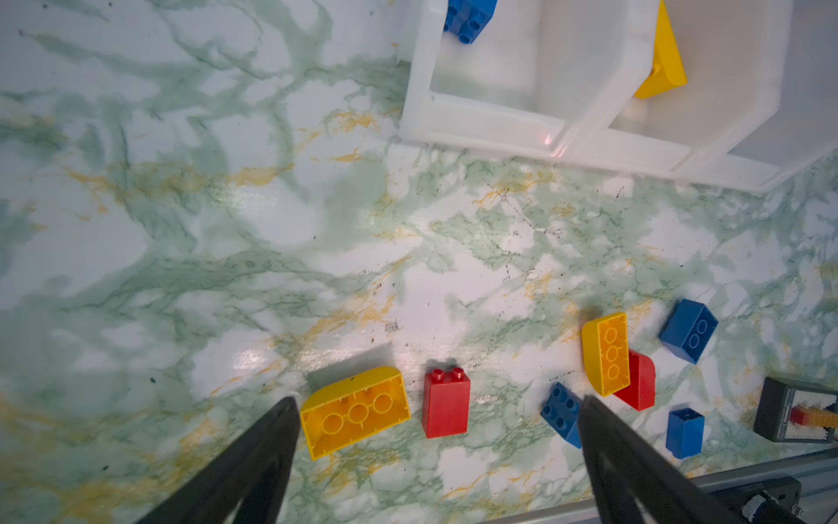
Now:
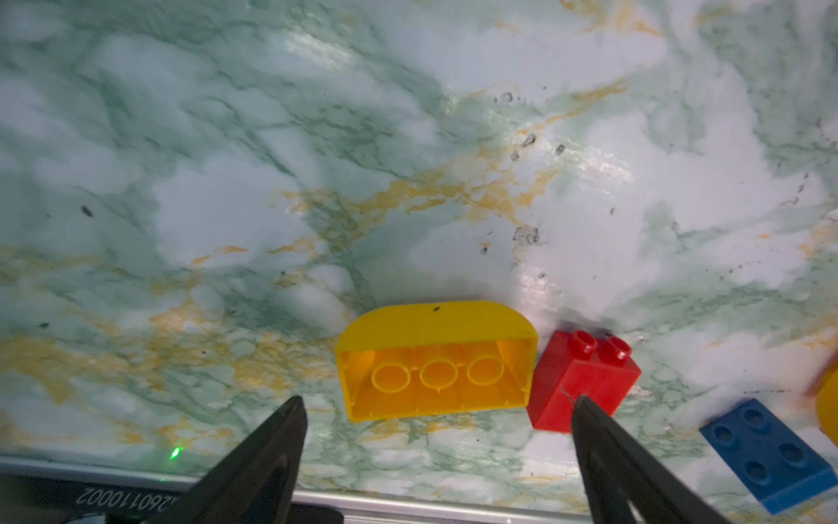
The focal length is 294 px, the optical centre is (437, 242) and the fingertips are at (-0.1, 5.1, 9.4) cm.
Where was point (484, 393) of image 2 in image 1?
[385, 417]
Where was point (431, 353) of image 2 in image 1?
[351, 400]
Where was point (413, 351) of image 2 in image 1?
[341, 402]
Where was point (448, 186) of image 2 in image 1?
[346, 314]
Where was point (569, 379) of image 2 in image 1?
[434, 399]
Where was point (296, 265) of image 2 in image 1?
[271, 378]
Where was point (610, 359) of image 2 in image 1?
[455, 379]
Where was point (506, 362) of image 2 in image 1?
[392, 395]
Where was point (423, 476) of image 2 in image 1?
[375, 518]
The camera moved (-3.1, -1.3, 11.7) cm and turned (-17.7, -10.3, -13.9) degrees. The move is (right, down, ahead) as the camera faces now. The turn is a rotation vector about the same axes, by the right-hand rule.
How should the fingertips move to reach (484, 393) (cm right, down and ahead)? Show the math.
Same point in image 1: (385, 417)
Lens distortion: small, but non-square pixels can throw off triangulation
Depth by eye ≈ 10.6 cm
Right of the camera ≈ 1.7 cm
Down from the camera ≈ 5.1 cm
Offset = (right, down, depth) - fingertips = (1.7, 5.1, 10.6) - (-0.1, 5.1, 9.4) = (1.8, 0.0, 1.2) cm
Between the fingers? maybe
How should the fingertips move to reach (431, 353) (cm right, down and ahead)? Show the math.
Same point in image 1: (351, 400)
Lens distortion: small, but non-square pixels can throw off triangulation
Depth by eye ≈ 9.8 cm
Right of the camera ≈ -0.2 cm
Down from the camera ≈ 3.5 cm
Offset = (right, down, depth) - fingertips = (-0.2, 3.5, 9.8) - (-0.1, 5.1, 9.4) = (-0.1, -1.6, 0.4) cm
Between the fingers? maybe
